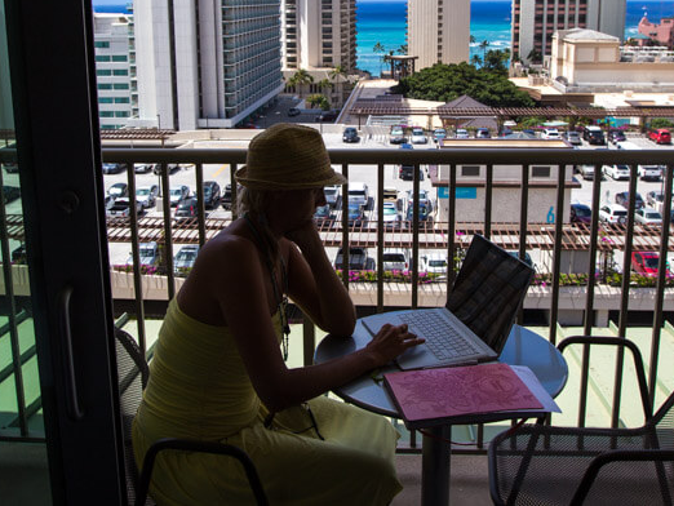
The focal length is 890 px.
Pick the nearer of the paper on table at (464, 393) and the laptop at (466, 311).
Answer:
paper on table
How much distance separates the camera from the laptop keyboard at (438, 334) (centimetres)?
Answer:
209
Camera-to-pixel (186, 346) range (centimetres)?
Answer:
191
